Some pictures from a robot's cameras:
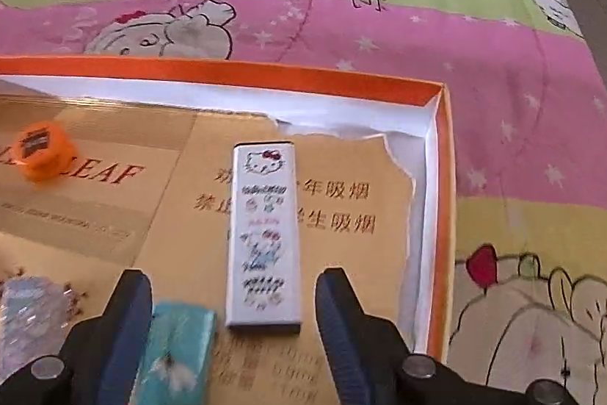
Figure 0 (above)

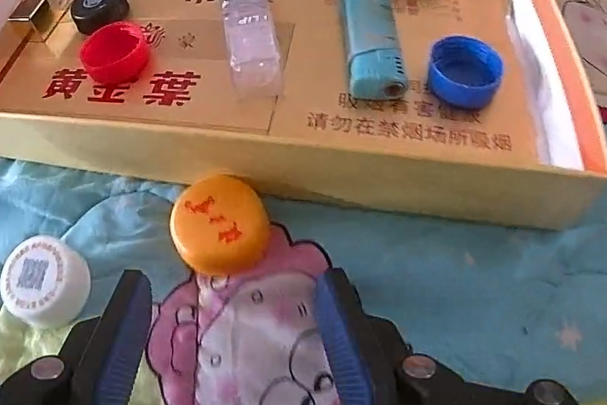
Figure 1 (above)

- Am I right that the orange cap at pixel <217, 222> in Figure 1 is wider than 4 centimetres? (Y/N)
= N
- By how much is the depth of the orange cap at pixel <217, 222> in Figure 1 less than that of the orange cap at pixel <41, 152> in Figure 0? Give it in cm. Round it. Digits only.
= 7
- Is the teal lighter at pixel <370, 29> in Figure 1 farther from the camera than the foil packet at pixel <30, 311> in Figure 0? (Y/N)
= Y
